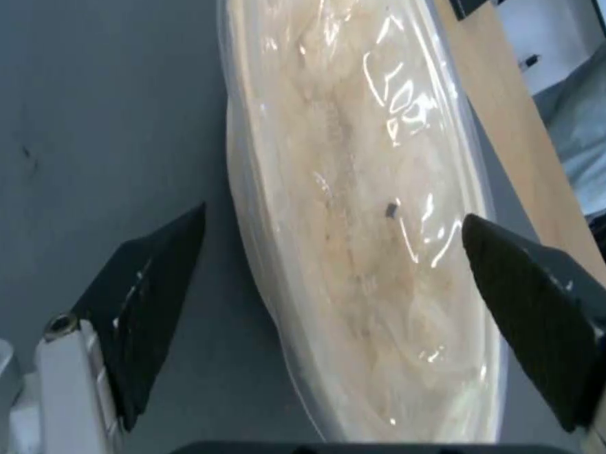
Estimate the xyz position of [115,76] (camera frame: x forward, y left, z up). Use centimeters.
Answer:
(13.8, 7.7, 4.7)

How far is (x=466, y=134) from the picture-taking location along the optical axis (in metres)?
0.175

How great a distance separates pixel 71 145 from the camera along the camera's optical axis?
4.88 inches

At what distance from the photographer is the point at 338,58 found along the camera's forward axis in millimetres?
168

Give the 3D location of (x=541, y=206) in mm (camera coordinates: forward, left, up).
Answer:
(538, -391, 25)

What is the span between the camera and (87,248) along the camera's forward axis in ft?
0.399

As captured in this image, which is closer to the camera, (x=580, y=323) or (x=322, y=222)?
(x=580, y=323)

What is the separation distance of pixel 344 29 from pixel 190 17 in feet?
0.250

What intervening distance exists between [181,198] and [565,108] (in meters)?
1.349

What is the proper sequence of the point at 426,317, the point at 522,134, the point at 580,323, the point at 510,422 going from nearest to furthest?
the point at 580,323, the point at 426,317, the point at 510,422, the point at 522,134

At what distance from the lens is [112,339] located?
0.240 ft

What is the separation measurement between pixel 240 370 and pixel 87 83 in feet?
0.353

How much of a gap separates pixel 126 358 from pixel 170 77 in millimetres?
107

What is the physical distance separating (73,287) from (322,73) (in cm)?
12.9

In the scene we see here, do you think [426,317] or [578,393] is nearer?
[578,393]

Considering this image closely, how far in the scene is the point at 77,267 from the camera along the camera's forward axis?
11.9cm

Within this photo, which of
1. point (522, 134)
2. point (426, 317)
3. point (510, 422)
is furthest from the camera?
point (522, 134)

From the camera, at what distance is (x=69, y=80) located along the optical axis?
12.7cm

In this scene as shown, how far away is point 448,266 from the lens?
0.170 m

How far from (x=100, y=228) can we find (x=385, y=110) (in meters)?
0.140

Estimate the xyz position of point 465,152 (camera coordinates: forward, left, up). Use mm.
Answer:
(174, -85, 29)

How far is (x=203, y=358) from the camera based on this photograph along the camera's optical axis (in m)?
0.139
